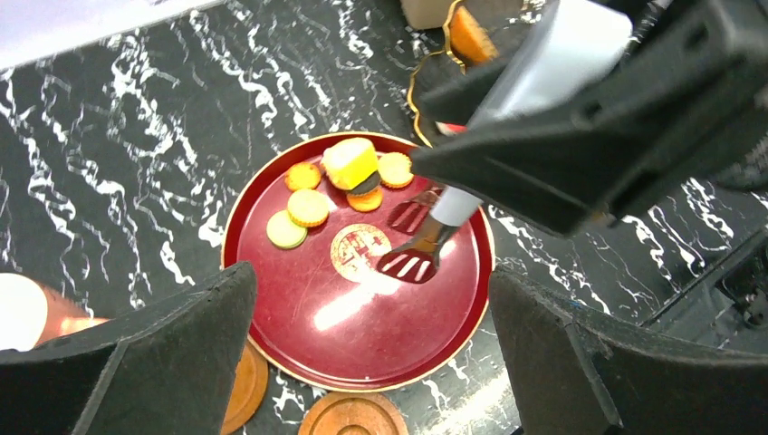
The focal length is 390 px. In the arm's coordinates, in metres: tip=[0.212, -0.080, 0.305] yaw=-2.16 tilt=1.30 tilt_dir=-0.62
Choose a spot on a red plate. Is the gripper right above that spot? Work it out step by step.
Red plate: at (359, 331)
Spot straight below the gripper: (342, 350)
Offset right in the image ≈ 0.017 m
Offset up in the image ≈ 0.020 m
Image right, in the arm's axes = (cos(yaw), sin(yaw)) = (cos(-2.16), sin(-2.16)) = (-0.556, -0.831)
Image up, in the arm's axes = (-sin(yaw), cos(yaw)) = (0.831, -0.556)
Move = offset right × image right + offset up × image up = 0.017 × (-0.556, -0.831) + 0.020 × (0.831, -0.556) = (0.007, -0.025) m
Goal = tip + move = (0.212, -0.080) + (0.007, -0.025) = (0.219, -0.105) m
Length of the move = √(0.007² + (-0.025)²) = 0.026 m
Lined up (within 0.02 m)? 0.026 ≥ 0.02, so no
